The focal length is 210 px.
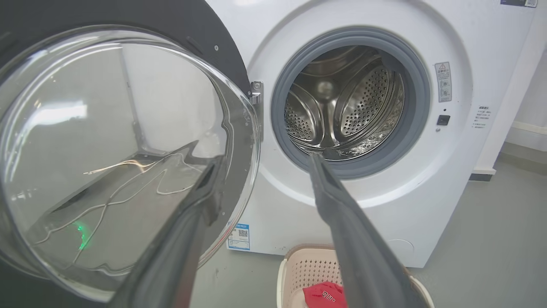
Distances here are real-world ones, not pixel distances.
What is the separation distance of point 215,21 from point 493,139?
138.7 cm

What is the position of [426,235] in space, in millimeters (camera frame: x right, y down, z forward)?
(425, 241, 560)

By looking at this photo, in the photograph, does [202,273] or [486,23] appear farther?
[202,273]

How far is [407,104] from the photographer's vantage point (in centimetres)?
46.6

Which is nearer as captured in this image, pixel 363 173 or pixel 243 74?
pixel 243 74

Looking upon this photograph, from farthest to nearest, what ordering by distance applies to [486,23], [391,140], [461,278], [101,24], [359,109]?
[359,109]
[461,278]
[391,140]
[486,23]
[101,24]

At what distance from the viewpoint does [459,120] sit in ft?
1.441

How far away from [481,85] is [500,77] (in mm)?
35

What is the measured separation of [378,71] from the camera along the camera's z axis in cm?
78.3

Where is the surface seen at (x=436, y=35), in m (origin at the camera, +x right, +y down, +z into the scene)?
(0.314, -0.213, 0.385)

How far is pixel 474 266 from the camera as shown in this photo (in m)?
0.645

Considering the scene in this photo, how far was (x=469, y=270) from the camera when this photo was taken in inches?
25.00

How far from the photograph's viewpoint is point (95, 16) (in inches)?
7.60

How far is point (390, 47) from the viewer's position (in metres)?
0.402

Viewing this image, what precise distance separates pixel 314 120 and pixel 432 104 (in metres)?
0.459

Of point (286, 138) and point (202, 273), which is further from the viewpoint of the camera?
point (202, 273)

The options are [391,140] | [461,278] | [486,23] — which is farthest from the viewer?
[461,278]

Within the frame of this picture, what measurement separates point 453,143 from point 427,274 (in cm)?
44.9

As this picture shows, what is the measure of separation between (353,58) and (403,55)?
0.395 metres

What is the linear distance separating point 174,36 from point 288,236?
0.563 m

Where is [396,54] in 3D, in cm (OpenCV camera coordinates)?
(24.6, -18.2, 40.6)

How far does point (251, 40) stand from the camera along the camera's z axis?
41.9 cm

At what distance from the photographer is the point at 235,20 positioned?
40.5cm
